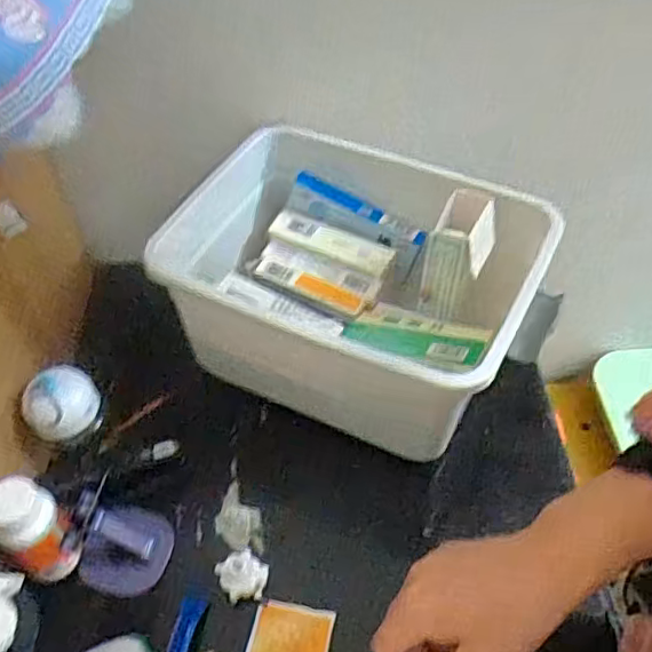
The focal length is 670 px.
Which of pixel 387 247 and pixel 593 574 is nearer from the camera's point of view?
pixel 593 574

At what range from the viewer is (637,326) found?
104.9 cm

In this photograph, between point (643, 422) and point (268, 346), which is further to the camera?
point (268, 346)

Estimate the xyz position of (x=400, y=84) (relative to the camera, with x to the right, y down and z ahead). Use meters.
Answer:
(0.119, -0.386, 1.152)

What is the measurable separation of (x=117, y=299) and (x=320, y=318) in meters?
0.32

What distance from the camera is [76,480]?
24.41 inches

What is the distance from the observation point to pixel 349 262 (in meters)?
0.72

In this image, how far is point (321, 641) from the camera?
0.54 m

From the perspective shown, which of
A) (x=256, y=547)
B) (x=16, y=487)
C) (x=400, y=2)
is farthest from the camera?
(x=400, y=2)

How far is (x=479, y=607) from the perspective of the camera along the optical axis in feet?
1.23

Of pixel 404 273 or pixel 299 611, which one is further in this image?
pixel 404 273

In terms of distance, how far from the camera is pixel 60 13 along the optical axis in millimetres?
489

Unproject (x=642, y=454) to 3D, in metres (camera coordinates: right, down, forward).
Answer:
(0.180, 0.074, 0.387)

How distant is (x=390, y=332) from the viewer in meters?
0.66

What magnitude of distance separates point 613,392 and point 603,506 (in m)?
0.79

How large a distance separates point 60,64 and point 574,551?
467mm

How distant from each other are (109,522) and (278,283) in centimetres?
29.4

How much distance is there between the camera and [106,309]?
85.2 centimetres

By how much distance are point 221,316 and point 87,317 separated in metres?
0.33

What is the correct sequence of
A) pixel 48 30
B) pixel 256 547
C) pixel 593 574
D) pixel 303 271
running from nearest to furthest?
pixel 593 574 → pixel 48 30 → pixel 256 547 → pixel 303 271

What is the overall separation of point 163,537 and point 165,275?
241 mm

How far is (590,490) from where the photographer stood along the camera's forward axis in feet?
1.28

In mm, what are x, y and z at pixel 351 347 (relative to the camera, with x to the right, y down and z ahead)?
(20, 19, 548)
